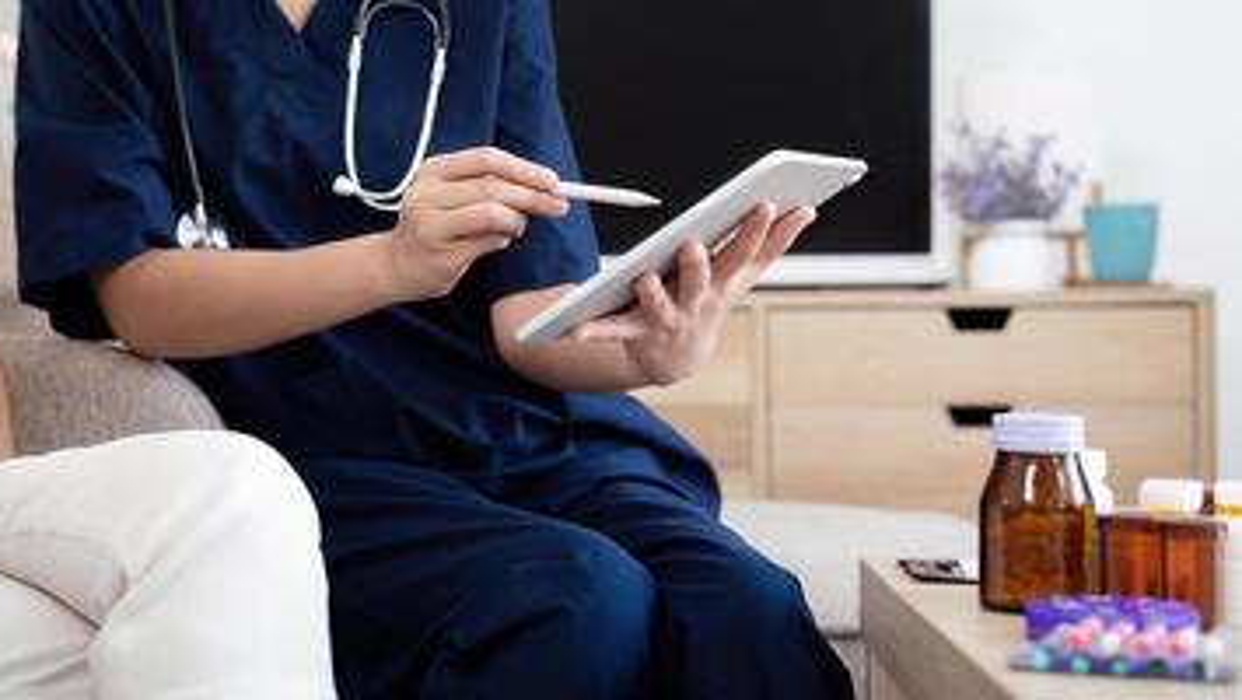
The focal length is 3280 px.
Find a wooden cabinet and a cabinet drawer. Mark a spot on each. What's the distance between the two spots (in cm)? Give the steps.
Wooden cabinet: pixel (942, 390), depth ≈ 374.0 cm
Cabinet drawer: pixel (981, 355), depth ≈ 372.3 cm
Gap across the image ≈ 5.7 cm
Depth gap = 374.0 − 372.3 = 1.7 cm
Distance = √(gap across the image² + depth gap²) = √(5.7² + 1.7²) = 5.9 cm
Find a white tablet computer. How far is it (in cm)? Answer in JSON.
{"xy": [704, 229], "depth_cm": 207.1}
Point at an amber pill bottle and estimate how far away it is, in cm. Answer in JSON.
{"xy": [1037, 512], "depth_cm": 194.9}
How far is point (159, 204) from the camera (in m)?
2.31
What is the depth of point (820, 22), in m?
3.90
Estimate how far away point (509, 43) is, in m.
2.40
